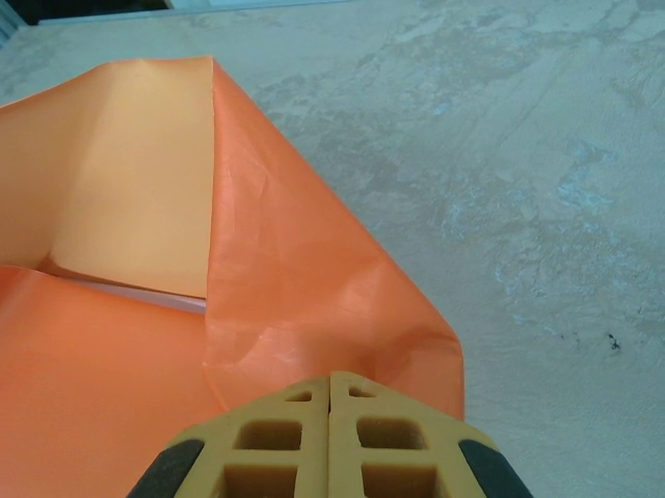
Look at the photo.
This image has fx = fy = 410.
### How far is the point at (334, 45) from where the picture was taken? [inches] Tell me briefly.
The depth of the point at (334, 45) is 15.9 inches.

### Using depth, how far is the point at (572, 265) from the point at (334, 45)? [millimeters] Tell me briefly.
The distance of the point at (572, 265) from the point at (334, 45) is about 300 millimeters.

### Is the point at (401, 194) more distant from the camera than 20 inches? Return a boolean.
False

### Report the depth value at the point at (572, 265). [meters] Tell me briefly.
The z-distance from the camera to the point at (572, 265) is 0.246 meters.

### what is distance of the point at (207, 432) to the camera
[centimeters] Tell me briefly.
The point at (207, 432) is at a depth of 6.7 centimeters.

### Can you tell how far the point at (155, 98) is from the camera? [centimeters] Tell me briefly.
In camera coordinates, the point at (155, 98) has a depth of 9.9 centimeters.

